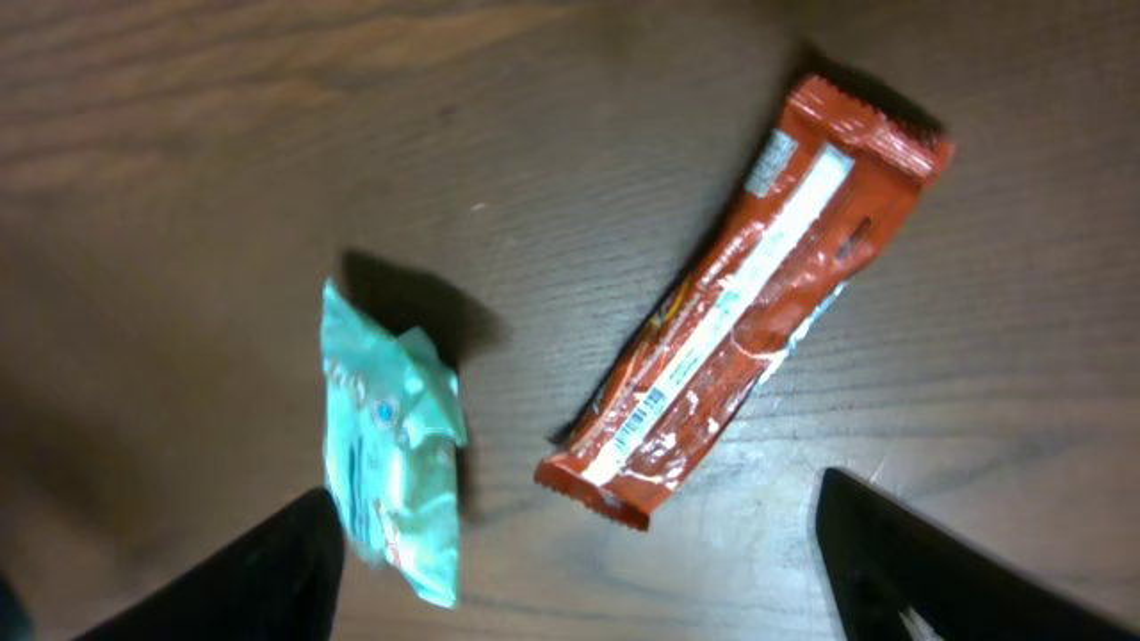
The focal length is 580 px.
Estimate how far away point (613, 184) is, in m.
0.203
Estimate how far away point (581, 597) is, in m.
0.273
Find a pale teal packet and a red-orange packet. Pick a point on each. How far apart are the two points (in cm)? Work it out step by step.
Pale teal packet: at (394, 424), depth ≈ 20.7 cm
Red-orange packet: at (848, 166), depth ≈ 17.2 cm
Difference across the image ≈ 16.8 cm
Depth difference = 20.7 - 17.2 = 3.5 cm
Distance = sqrt(difference across the image^2 + depth difference^2) = sqrt(16.8^2 + 3.5^2) = 17.2 cm
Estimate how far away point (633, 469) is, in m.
0.228
